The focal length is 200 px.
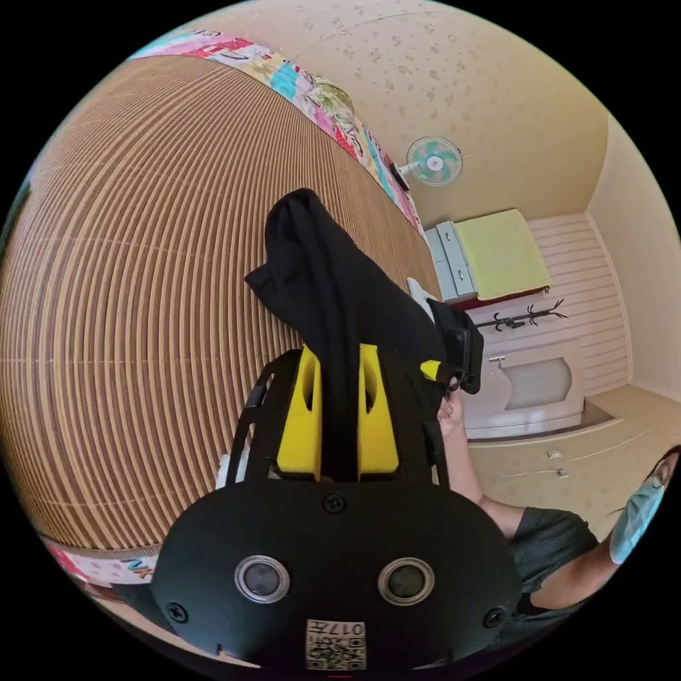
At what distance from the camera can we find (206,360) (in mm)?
157

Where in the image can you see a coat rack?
[528,316]

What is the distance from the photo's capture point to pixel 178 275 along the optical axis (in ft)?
0.460

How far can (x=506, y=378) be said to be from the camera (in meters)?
2.026

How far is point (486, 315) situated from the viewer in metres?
2.090

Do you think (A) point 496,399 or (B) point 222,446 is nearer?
(B) point 222,446

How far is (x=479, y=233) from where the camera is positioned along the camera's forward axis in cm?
180.2

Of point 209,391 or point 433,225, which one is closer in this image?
point 209,391

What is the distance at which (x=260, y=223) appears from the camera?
22.5 centimetres

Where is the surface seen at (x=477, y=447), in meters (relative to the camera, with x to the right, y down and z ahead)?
(1.240, 0.921, 1.476)

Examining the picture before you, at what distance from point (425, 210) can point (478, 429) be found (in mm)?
2800

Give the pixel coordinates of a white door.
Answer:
(532, 386)

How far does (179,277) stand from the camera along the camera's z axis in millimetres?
141

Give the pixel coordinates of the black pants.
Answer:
(333, 284)

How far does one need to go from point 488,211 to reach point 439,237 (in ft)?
2.467

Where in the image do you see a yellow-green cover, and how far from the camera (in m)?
(500, 252), 1.688 m

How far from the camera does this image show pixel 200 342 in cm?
15.4

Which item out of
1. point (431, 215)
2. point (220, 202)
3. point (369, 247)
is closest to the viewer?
point (220, 202)

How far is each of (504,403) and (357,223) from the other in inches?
109.59

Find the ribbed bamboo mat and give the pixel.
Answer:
(142, 284)

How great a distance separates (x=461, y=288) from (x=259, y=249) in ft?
7.274

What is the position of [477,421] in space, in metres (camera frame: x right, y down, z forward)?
(1.801, 0.986, 2.236)

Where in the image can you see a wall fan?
[434,161]
